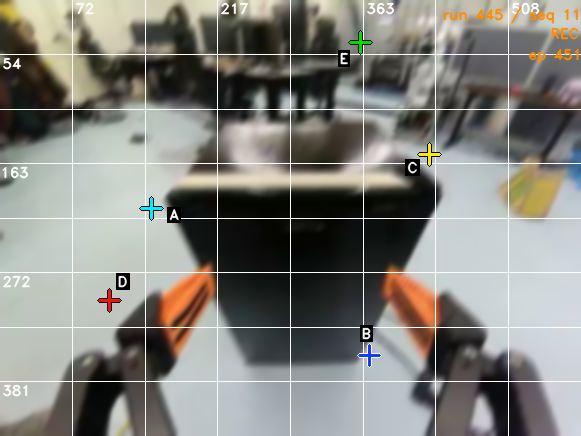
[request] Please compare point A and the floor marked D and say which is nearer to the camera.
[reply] the floor marked D
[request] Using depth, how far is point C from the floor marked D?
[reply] approximately 120.1 in
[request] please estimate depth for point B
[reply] approximately 35.4 in
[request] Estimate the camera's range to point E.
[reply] approximately 212.7 in
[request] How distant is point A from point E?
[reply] approximately 255.0 in
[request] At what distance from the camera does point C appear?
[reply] approximately 96.8 in
